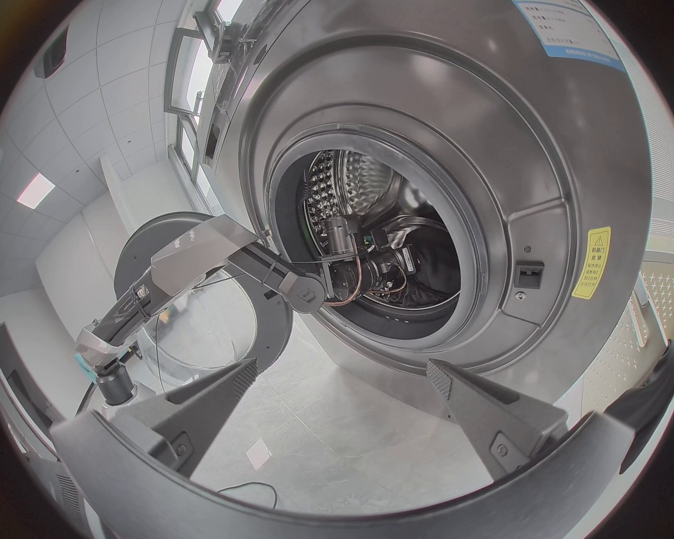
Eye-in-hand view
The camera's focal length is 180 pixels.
- distance from camera to the spot at pixel (342, 428) (meters): 0.424
- which farther the spot at pixel (240, 192) vs the spot at pixel (314, 425): spot at pixel (314, 425)
- the spot at pixel (212, 162) depth from viewpoint (meters): 0.304
